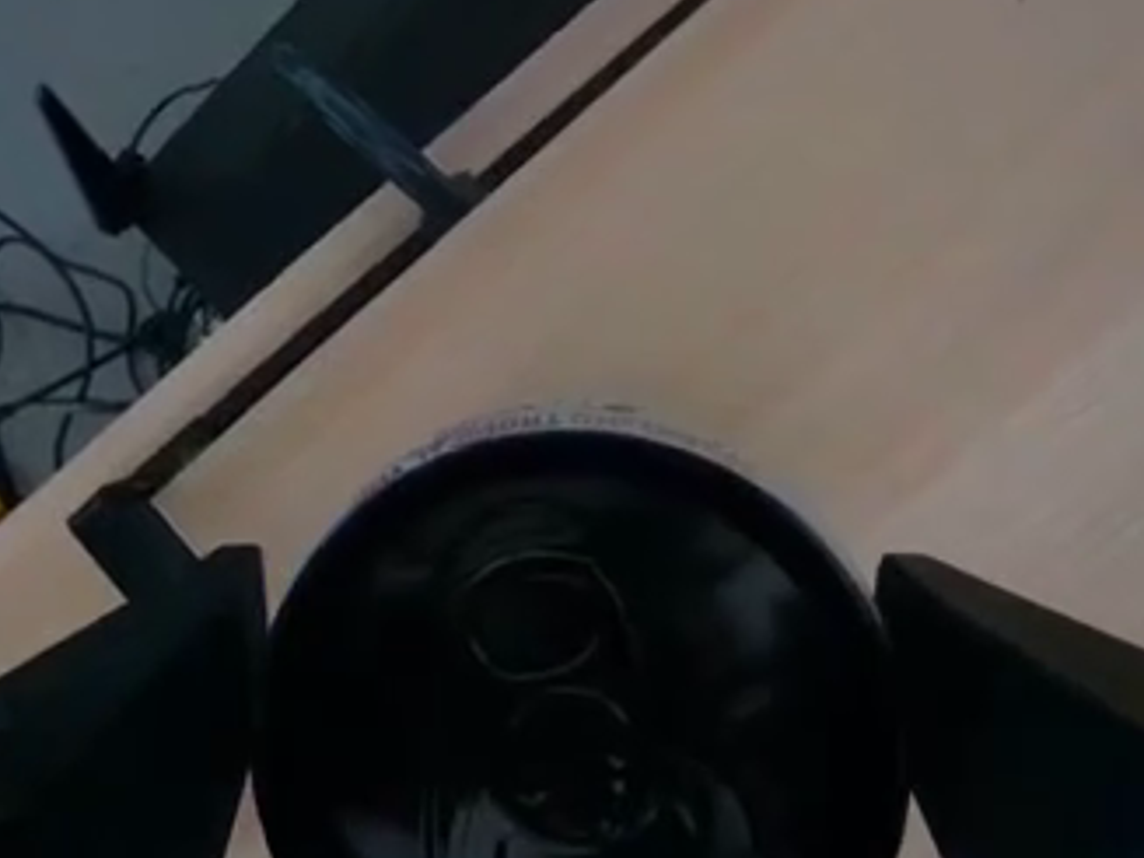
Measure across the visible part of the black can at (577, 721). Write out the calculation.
Real size ≈ 5.1 cm
Edge pixels: (267, 721), (893, 721)
Size in the image = 893 − 267 = 626 px
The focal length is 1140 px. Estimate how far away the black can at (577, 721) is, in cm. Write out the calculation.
Depth = focal length × real size ÷ size in the image = 1140 × 5.1 ÷ 626 = 9.3 cm
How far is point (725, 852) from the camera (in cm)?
9.0
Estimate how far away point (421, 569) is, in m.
0.093
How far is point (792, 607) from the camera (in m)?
0.091
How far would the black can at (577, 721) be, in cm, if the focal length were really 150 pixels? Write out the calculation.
Depth = focal length × real size ÷ size in the image = 150 × 5.1 ÷ 626 = 1.2 cm
